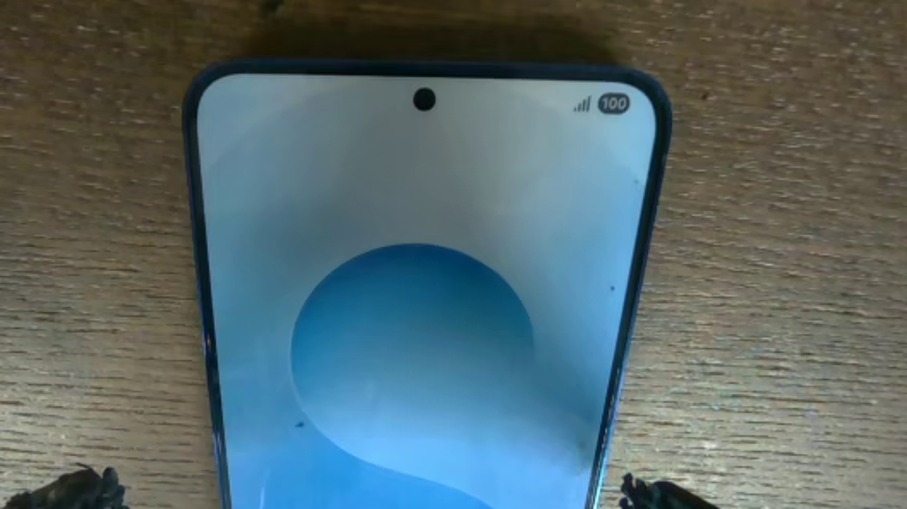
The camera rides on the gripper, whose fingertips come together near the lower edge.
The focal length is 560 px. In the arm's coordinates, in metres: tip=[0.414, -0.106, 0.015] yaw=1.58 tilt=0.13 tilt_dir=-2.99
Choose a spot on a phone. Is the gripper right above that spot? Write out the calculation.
Phone: at (424, 196)
Spot straight below the gripper: (382, 451)
Offset right in the picture ≈ 0.006 m
Offset up in the picture ≈ 0.051 m
Picture right, in the arm's axes = (cos(yaw), sin(yaw)) = (cos(1.58), sin(1.58)) = (-0.009, 1.000)
Picture up, in the arm's axes = (-sin(yaw), cos(yaw)) = (-1.000, -0.009)
Move = offset right · picture right + offset up · picture up = 0.006 · (-0.009, 1.000) + 0.051 · (-1.000, -0.009) = (-0.051, 0.006) m
Goal = tip + move = (0.414, -0.106) + (-0.051, 0.006) = (0.363, -0.100) m
Distance to move = √((-0.051)² + 0.006²) = 0.051 m
Lined up (within 0.02 m)? 0.051 ≥ 0.02, so no
